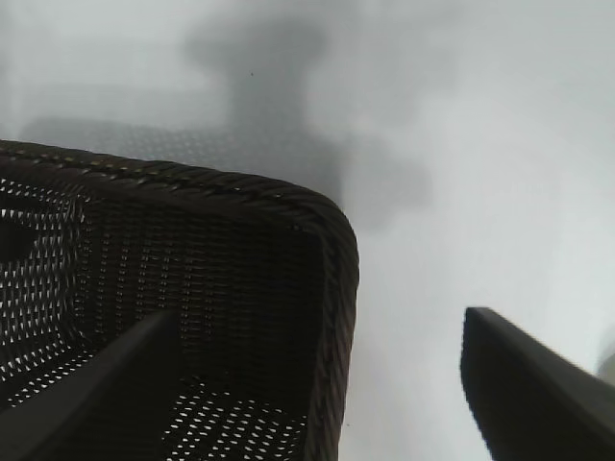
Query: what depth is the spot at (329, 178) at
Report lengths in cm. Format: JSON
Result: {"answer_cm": 34.2}
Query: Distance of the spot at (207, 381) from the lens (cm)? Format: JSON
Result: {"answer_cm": 36.1}
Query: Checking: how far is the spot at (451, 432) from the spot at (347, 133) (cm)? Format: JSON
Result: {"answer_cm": 20.3}
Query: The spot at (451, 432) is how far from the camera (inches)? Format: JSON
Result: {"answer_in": 12.1}
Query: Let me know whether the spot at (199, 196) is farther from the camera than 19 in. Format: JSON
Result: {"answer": false}
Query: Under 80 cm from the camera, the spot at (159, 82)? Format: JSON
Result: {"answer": true}
